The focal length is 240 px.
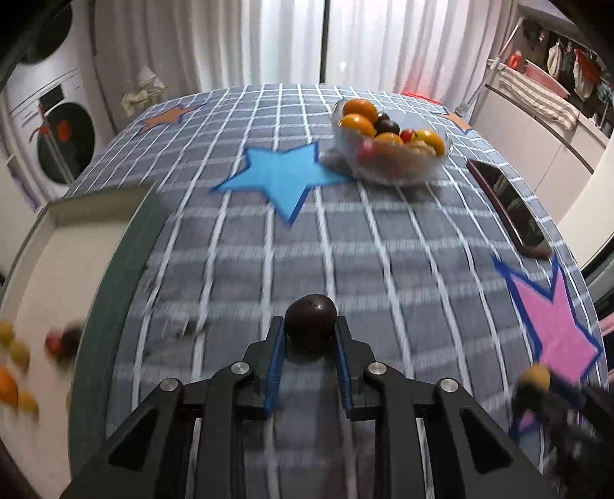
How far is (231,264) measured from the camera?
0.151 meters

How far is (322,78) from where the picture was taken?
1.152 m

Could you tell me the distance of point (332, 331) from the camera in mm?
113

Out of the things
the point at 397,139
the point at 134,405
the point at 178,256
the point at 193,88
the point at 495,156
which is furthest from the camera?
the point at 193,88

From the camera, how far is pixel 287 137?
25.6 cm

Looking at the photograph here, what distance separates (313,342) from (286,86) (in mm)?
524

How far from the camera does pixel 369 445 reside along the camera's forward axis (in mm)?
92

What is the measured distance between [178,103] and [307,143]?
39.1cm

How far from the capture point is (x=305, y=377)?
114 mm

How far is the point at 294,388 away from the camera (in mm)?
110

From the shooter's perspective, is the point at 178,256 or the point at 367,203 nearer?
the point at 178,256

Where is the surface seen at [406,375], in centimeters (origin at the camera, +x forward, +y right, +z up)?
(11.5, 5.5, -6.3)

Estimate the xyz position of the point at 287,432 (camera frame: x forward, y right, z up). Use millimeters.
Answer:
(96, -11, -85)

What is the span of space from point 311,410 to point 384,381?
55 mm

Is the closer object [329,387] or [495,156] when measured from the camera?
[329,387]

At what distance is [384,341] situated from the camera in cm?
12.6

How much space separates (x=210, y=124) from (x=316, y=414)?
37.2cm

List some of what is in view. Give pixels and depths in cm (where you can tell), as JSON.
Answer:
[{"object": "white box", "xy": [77, 276]}, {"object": "dark brown round fruit", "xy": [311, 319], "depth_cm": 10.7}]
